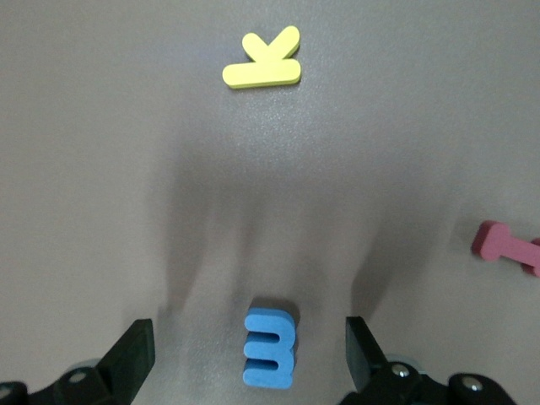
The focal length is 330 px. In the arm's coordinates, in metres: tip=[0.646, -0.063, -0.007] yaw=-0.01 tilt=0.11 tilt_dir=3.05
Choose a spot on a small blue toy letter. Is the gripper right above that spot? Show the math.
Small blue toy letter: at (268, 352)
Spot straight below the gripper: (250, 322)
Error right in the image ≈ 0.010 m
Error up in the image ≈ -0.008 m
Image right, in the arm's axes = (cos(yaw), sin(yaw)) = (cos(-0.01), sin(-0.01)) = (1.000, -0.010)
Image up, in the arm's axes = (-sin(yaw), cos(yaw)) = (0.010, 1.000)
Move = error right * image right + error up * image up = 0.010 * (1.000, -0.010) + (-0.008) * (0.010, 1.000) = (0.010, -0.008) m
Target = tip + move = (0.646, -0.063) + (0.010, -0.008) = (0.656, -0.071) m
Distance to move = sqrt(0.010^2 + (-0.008)^2) = 0.013 m
Lined up (within 0.02 m)? 0.013 < 0.02, so yes
